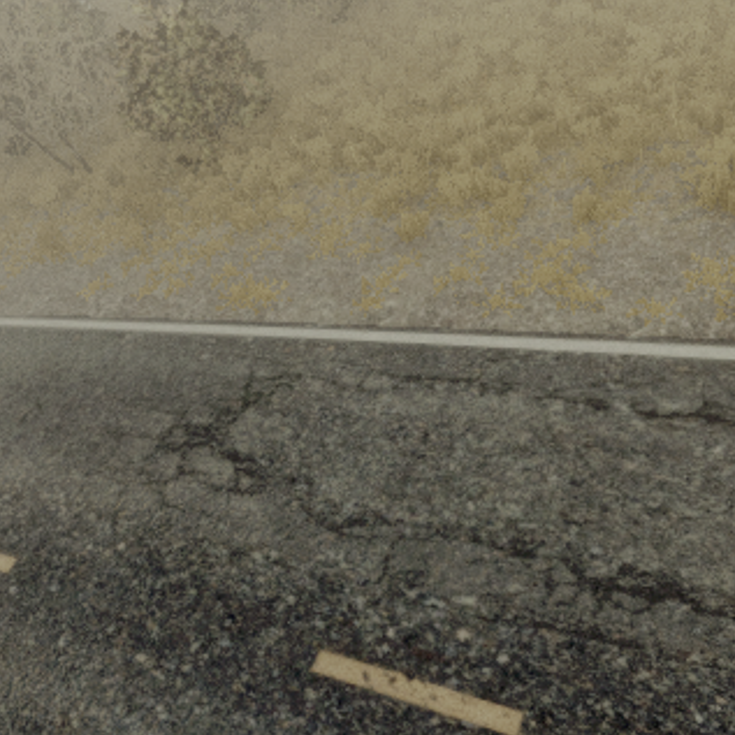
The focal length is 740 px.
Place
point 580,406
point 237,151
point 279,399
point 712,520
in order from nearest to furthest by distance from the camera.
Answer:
point 712,520 → point 580,406 → point 279,399 → point 237,151

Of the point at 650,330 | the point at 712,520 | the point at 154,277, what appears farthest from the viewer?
the point at 154,277

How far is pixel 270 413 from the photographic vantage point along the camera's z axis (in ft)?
27.8

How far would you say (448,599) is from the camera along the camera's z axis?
20.3 ft

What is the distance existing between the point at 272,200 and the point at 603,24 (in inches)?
231

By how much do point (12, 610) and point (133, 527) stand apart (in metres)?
1.48

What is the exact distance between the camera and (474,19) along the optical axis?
13.0 m

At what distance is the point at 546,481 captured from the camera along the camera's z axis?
21.6ft

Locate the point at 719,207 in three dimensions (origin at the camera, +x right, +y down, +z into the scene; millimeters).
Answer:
(3962, -1807, 8216)

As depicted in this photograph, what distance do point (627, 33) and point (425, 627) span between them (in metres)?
9.55

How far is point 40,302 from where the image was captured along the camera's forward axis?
12.6 meters

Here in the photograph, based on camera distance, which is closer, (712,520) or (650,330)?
(712,520)

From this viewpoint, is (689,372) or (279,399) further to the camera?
(279,399)

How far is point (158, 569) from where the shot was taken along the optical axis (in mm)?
7554

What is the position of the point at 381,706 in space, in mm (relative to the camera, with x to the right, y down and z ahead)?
(113, 2605, 5844)

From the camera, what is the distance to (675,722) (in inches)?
198

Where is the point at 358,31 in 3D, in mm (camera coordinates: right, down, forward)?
(-177, -6823, 14754)

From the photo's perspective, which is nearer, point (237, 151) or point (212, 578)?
point (212, 578)

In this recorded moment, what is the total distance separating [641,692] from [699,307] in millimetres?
3905

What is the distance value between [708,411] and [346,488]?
3.39 meters

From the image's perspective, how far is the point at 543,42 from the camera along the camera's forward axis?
12.3 m

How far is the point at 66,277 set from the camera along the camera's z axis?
1289cm

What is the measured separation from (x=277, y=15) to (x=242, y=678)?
49.6 ft
